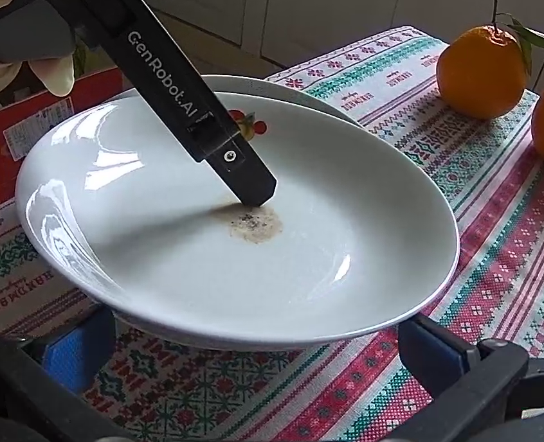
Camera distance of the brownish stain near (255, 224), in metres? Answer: The camera is 0.17 metres from the brownish stain near (255, 224).
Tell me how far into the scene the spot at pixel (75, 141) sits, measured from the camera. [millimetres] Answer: 165 millimetres, roughly.
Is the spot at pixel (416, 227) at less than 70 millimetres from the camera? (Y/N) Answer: N
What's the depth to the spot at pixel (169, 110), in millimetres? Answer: I'd estimate 153 millimetres.
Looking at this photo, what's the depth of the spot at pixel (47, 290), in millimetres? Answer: 211 millimetres.
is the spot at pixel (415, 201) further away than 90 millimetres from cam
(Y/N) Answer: Y
